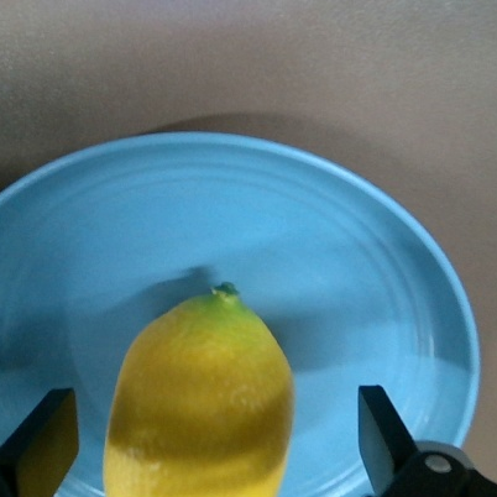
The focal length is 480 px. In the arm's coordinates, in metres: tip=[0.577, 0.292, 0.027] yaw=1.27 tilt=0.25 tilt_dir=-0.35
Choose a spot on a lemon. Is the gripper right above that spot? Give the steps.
Lemon: pixel (200, 403)
Spot straight below the gripper: (218, 393)
Gap right in the picture ≈ -0.003 m
Gap up in the picture ≈ 0.016 m, after correcting for the viewing angle (in raw pixels, the point is below the landing spot)
Picture right, in the arm's axes = (cos(yaw), sin(yaw)) = (cos(1.27), sin(1.27)) = (0.296, 0.955)
Picture up, in the arm's axes = (-sin(yaw), cos(yaw)) = (-0.955, 0.296)
Move = gap right · picture right + gap up · picture up = -0.003 · (0.296, 0.955) + 0.016 · (-0.955, 0.296) = (-0.016, 0.002) m
Goal = tip + move = (0.577, 0.292) + (-0.016, 0.002) = (0.561, 0.294) m
Distance to move = √((-0.016)² + 0.002²) = 0.016 m
Lined up (within 0.02 m)? 0.016 < 0.02, so yes
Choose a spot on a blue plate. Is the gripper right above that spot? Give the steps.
Blue plate: pixel (322, 241)
Spot straight below the gripper: (218, 393)
Gap right in the picture ≈ 0.036 m
Gap up in the picture ≈ 0.048 m
Picture right, in the arm's axes = (cos(yaw), sin(yaw)) = (cos(1.27), sin(1.27)) = (0.296, 0.955)
Picture up, in the arm's axes = (-sin(yaw), cos(yaw)) = (-0.955, 0.296)
Move = gap right · picture right + gap up · picture up = 0.036 · (0.296, 0.955) + 0.048 · (-0.955, 0.296) = (-0.035, 0.049) m
Goal = tip + move = (0.577, 0.292) + (-0.035, 0.049) = (0.542, 0.341) m
Distance to move = √((-0.035)² + 0.049²) = 0.060 m
Lined up (within 0.02 m)? 0.060 ≥ 0.02, so no
